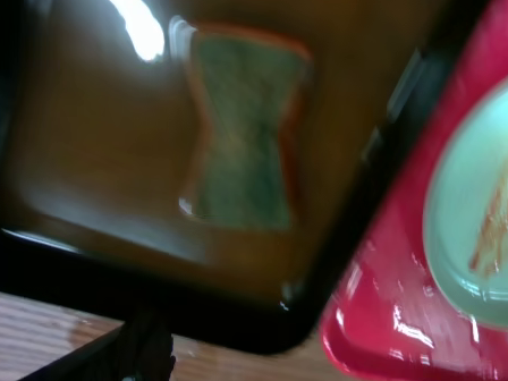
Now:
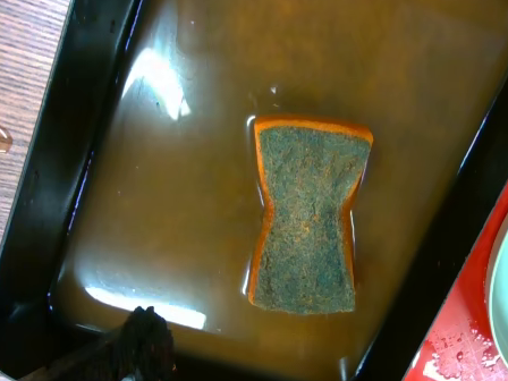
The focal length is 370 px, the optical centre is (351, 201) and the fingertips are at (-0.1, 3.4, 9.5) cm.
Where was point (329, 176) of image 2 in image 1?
[265, 92]
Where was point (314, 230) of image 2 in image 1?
[250, 147]
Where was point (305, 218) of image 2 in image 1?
[241, 134]
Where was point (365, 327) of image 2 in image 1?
[306, 245]
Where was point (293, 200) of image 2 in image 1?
[228, 115]
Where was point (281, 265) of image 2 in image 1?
[216, 180]
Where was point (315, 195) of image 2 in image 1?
[251, 112]
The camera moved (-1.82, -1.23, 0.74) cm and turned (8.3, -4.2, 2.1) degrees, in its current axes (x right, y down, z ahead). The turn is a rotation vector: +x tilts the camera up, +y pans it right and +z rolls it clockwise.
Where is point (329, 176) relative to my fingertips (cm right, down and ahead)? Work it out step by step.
Same point in image 1: (265, 92)
Lens distortion: small
Without the rotation = (265, 92) rotated by (-8.3, 4.2, -2.1) degrees = (293, 152)
Shift in x = 293 - 329 = -36 px
Pixels from centre = 293 - 351 = -58 px
Depth = (focal length × move right - pixels from centre × move ahead) / shift = (370 × (-1.82) - (-58) × 0.74) / (-36) = (-673.4 - (-42.92)) / (-36) = -630.48 / (-36) = 17.5 cm
Right of the camera = (x - centre x) × depth / focal length = (329 - 351) × 17.5 / 370 = -1.0 cm
Down from the camera = (y - centre y) × depth / focal length = (176 - 201) × 17.5 / 370 = -1.2 cm
Offset = (right, down, depth) - fingertips = (-1.0, -1.2, 17.5) - (-0.1, 3.4, 9.5) = (-0.9, -4.6, 8.0) cm
Between the fingers? no
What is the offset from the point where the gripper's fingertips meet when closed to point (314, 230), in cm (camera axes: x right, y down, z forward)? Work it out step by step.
Same point in image 1: (250, 147)
Lens distortion: small
Without the rotation = (250, 147) rotated by (-8.3, 4.2, -2.1) degrees = (279, 205)
Shift in x = 279 - 314 = -35 px
Pixels from centre = 279 - 351 = -72 px
Depth = (focal length × move right - pixels from centre × move ahead) / shift = (370 × (-1.82) - (-72) × 0.74) / (-35) = (-673.4 - (-53.28)) / (-35) = -620.12 / (-35) = 17.7 cm
Right of the camera = (x - centre x) × depth / focal length = (314 - 351) × 17.7 / 370 = -1.8 cm
Down from the camera = (y - centre y) × depth / focal length = (230 - 201) × 17.7 / 370 = 1.4 cm
Offset = (right, down, depth) - fingertips = (-1.8, 1.4, 17.7) - (-0.1, 3.4, 9.5) = (-1.7, -2.0, 8.2) cm
Between the fingers? no
